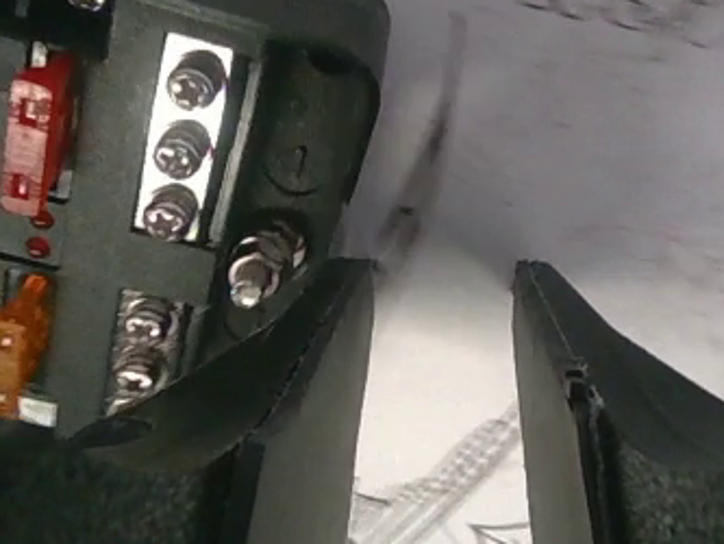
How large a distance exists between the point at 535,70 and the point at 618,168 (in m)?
0.023

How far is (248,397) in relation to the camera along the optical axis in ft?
0.288

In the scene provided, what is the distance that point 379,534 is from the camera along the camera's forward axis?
0.629 ft

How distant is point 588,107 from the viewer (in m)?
0.135

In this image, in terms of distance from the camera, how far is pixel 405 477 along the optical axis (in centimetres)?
18.2

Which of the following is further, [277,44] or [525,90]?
[525,90]

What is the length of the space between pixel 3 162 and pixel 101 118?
0.017 metres

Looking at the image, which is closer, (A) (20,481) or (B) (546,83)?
(A) (20,481)

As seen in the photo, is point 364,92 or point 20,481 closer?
point 20,481

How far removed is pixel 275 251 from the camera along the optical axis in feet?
0.425

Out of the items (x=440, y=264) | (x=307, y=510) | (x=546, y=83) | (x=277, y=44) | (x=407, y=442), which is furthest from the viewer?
(x=407, y=442)

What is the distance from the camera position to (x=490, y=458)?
17.8 centimetres

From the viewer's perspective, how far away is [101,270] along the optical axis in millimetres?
134

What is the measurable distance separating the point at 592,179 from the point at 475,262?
1.01 inches

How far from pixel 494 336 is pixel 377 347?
0.022 meters

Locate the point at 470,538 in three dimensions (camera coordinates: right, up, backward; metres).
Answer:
(0.024, -0.057, -0.191)

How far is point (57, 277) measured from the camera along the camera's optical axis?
0.445ft

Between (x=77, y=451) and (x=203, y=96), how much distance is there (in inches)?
3.11

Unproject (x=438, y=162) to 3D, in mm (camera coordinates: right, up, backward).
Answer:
(13, 18, -142)

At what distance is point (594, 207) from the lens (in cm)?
14.5

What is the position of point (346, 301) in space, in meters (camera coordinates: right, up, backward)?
(-0.002, -0.004, -0.120)

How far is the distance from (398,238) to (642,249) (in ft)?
0.142

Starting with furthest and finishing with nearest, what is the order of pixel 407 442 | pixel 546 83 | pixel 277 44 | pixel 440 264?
pixel 407 442 > pixel 440 264 > pixel 546 83 > pixel 277 44
